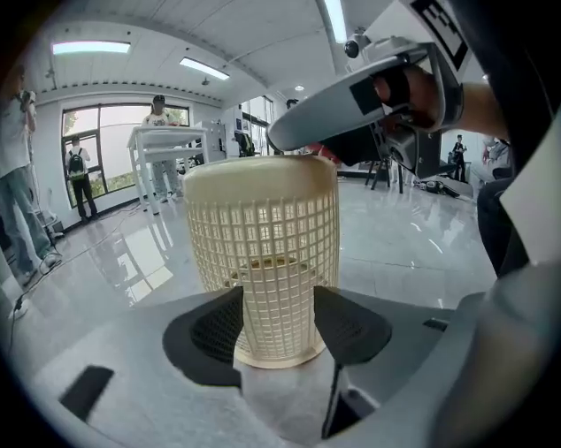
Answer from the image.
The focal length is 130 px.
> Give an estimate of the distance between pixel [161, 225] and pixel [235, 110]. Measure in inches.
226.9 inches.
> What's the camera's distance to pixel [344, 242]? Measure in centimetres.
45.5 centimetres.
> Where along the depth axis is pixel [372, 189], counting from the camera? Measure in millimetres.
1343 millimetres.
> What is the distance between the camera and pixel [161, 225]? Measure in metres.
0.700 metres.
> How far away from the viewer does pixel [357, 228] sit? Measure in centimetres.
54.4 centimetres.
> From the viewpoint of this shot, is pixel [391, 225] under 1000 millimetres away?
Yes.
